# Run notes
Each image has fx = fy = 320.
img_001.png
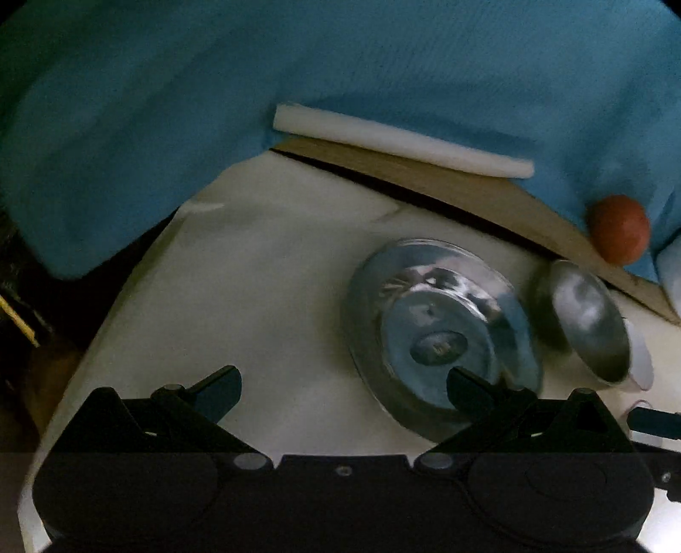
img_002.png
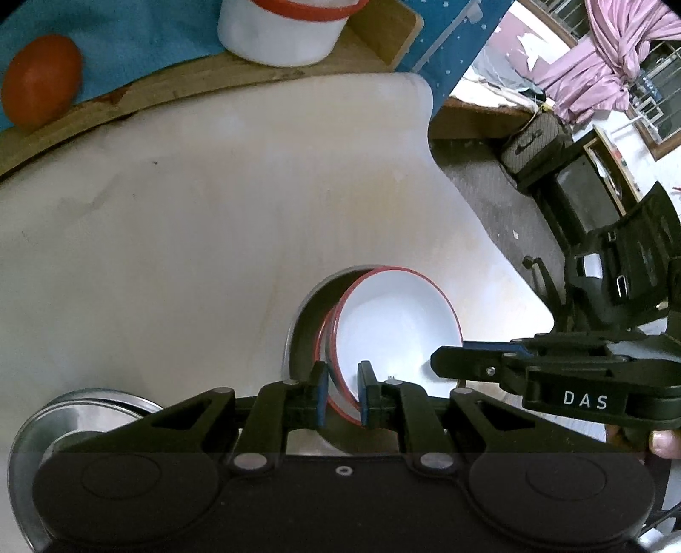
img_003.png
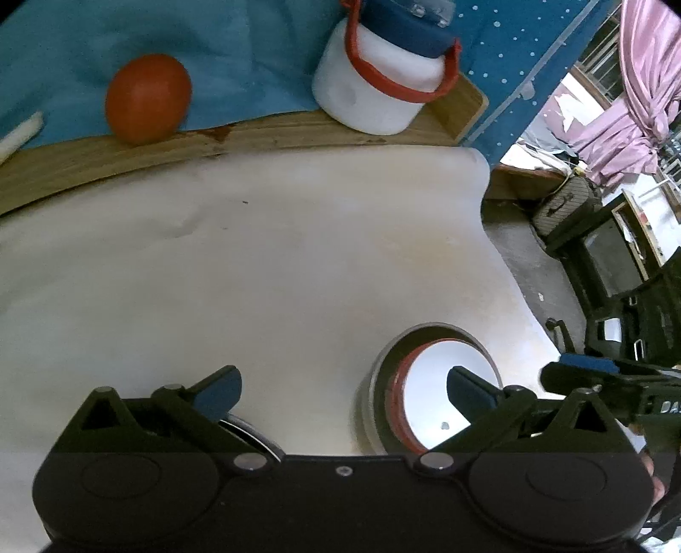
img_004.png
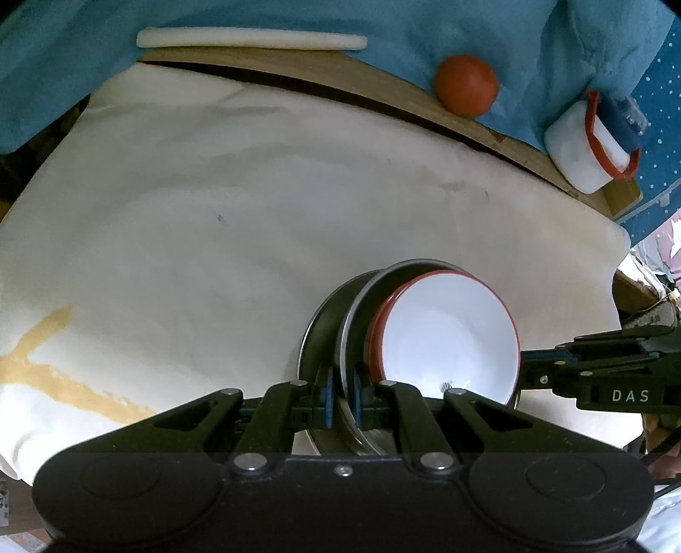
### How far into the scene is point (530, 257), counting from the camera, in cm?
Point (530, 257) is at a depth of 34.2 cm.

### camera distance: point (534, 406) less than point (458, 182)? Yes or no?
yes

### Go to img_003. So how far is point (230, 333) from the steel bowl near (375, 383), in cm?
The vector from point (230, 333) to the steel bowl near (375, 383) has a length of 11.0 cm.

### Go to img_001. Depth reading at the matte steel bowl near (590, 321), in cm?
The matte steel bowl near (590, 321) lies at roughly 23.5 cm from the camera.

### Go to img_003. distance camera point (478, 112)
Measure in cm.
Relative to the camera, point (478, 112) sits at a depth of 30.8 cm.

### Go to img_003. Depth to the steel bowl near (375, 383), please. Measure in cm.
The steel bowl near (375, 383) is at a depth of 20.7 cm.

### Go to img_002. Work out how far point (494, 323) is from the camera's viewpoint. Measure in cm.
Point (494, 323) appears at a camera distance of 29.5 cm.

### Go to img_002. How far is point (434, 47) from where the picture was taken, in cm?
The distance between the lens and point (434, 47) is 33.9 cm.

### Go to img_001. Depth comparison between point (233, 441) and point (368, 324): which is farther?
Between point (233, 441) and point (368, 324), the greater distance from the camera belongs to point (368, 324).

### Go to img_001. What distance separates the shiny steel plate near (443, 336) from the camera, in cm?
The camera depth at the shiny steel plate near (443, 336) is 22.2 cm.

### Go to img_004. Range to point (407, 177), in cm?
Point (407, 177) is at a depth of 31.4 cm.

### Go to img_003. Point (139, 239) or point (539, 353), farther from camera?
As for point (139, 239) and point (539, 353), the farther away is point (539, 353).

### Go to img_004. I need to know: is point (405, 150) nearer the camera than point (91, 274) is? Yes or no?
no

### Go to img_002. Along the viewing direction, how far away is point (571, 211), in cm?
The depth of point (571, 211) is 177.3 cm.

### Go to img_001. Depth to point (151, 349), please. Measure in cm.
Looking through the camera, point (151, 349) is about 14.9 cm away.

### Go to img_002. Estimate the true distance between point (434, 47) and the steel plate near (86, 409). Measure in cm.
Straight-line distance, point (434, 47) to the steel plate near (86, 409): 54.4 cm.

